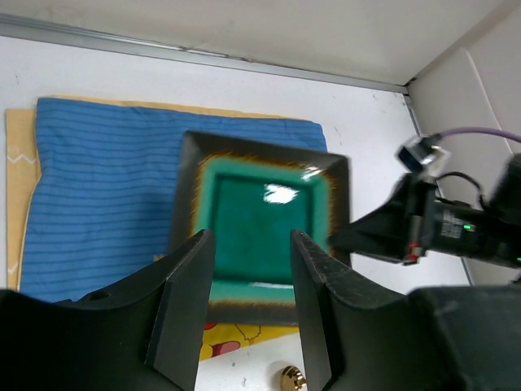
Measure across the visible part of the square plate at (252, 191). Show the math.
Actual span ~ 20.2 cm
Edges: (246, 323), (270, 144)
Apparent span = sqrt((270 - 246)**2 + (323 - 144)**2) = 181 px
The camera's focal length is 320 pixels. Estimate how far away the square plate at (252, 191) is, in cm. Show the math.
Depth = focal length * actual span / apparent span = 320 * 20.2 / 181 = 35.7 cm
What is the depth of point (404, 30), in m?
0.656
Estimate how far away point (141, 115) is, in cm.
46.9
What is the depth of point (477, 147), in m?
0.733
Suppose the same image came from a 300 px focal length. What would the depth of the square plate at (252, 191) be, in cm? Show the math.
Depth = focal length * actual span / apparent span = 300 * 20.2 / 181 = 33.5 cm
